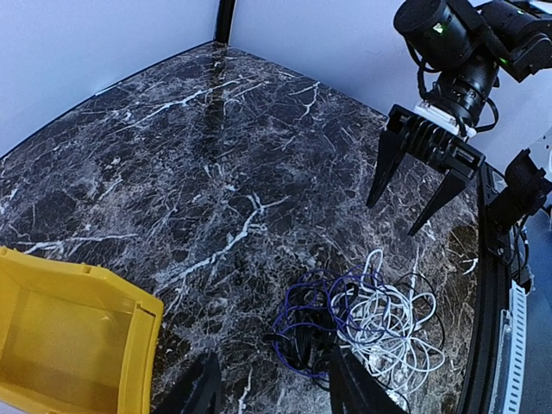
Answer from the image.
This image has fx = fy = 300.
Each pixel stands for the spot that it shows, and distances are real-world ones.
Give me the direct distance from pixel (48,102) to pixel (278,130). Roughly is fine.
~404 millimetres

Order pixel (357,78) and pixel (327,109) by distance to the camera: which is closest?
pixel (327,109)

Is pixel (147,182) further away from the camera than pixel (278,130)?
no

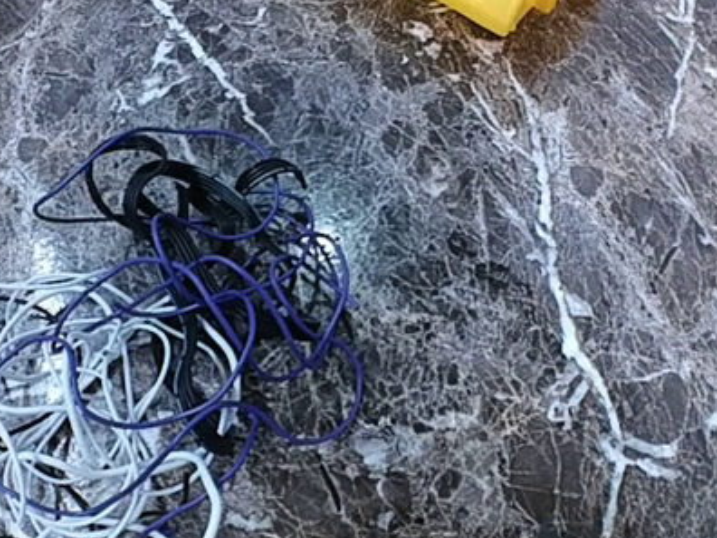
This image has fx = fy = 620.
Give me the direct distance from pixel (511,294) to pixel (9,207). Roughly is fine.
~222 millimetres

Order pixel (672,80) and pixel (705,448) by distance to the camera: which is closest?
pixel (705,448)

